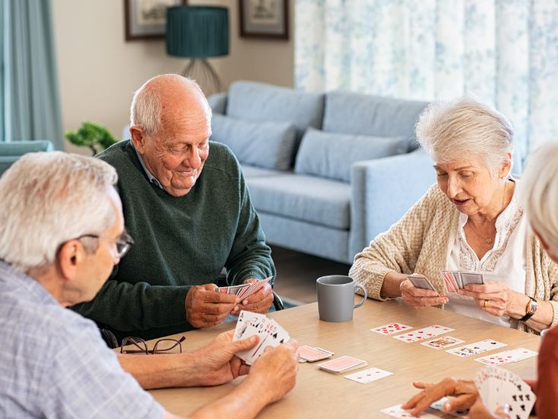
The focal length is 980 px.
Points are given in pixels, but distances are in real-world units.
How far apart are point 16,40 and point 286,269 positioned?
254 cm

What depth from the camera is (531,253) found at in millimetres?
2469

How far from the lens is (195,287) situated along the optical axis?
2.43 meters

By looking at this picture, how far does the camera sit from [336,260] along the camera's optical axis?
572 centimetres

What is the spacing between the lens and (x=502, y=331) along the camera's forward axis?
90.3 inches

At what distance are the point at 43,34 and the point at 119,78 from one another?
73cm

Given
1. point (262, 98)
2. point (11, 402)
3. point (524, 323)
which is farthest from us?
point (262, 98)

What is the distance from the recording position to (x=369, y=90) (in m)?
6.53

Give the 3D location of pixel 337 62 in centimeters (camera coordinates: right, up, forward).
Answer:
(40, 100, 673)

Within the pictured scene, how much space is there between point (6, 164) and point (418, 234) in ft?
7.24

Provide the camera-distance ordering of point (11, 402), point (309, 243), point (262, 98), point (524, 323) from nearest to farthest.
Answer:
point (11, 402) → point (524, 323) → point (309, 243) → point (262, 98)

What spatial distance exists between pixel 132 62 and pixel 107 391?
20.2 feet

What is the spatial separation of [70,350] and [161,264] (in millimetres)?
1117

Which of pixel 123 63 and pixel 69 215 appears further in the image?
pixel 123 63

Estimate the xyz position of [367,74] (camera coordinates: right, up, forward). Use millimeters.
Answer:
(591, 898, 6541)

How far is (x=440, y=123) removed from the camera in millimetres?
2498

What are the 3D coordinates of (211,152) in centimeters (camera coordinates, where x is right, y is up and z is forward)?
(-20, 17, 286)

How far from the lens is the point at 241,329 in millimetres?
2075

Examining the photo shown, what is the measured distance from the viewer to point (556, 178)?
5.09 feet

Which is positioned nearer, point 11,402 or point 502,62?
point 11,402

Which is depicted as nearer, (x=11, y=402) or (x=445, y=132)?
(x=11, y=402)

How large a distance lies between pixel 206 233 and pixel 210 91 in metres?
5.15

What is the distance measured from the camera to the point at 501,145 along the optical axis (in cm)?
248
